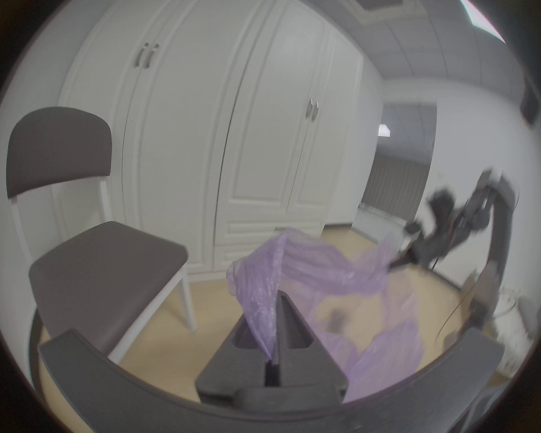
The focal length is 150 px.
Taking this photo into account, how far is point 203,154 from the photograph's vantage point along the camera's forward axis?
522mm

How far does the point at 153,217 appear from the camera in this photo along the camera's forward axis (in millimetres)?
508

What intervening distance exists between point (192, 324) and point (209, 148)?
0.701 meters

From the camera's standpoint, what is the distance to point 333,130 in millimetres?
780

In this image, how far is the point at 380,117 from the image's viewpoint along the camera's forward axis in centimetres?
180.2

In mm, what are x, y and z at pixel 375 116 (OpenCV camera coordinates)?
(1701, -1625, 1740)

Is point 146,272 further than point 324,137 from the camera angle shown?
No

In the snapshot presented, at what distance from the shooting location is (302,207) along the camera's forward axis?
0.903 m

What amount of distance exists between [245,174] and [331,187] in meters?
0.633

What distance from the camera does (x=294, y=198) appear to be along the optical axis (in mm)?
843

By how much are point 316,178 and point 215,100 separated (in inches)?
26.74

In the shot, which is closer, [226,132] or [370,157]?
[226,132]

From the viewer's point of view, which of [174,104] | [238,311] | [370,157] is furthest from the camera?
[370,157]

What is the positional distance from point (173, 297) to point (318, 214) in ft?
3.335

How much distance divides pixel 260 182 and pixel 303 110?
447 mm

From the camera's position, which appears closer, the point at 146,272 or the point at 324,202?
the point at 146,272

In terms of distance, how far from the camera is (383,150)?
494.2 cm

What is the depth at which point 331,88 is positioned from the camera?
65.1 cm

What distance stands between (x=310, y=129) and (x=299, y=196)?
38.8 cm

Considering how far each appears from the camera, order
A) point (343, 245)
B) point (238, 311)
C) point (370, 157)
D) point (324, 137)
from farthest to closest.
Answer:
point (370, 157), point (343, 245), point (324, 137), point (238, 311)

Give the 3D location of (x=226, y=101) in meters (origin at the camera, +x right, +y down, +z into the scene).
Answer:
(-0.175, -0.456, 0.472)

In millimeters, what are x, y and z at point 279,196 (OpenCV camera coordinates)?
(48, -113, 784)

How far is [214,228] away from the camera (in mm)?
669
